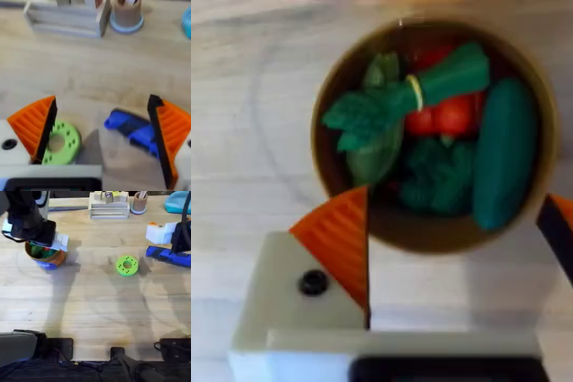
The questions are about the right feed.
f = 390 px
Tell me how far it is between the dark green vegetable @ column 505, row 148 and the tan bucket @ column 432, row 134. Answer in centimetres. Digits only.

5.1

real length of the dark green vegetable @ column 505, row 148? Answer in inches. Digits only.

3.3

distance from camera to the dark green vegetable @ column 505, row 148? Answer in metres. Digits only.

0.214

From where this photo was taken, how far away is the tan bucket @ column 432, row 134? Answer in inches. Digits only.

9.8

